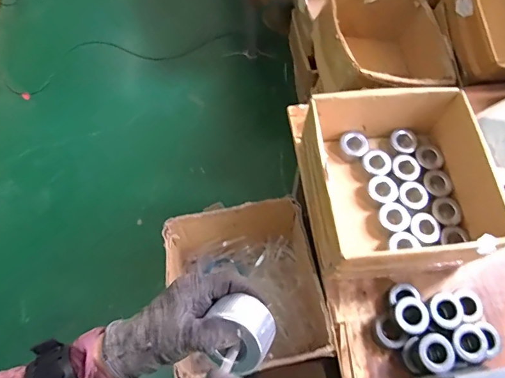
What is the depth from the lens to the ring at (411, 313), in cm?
74.8
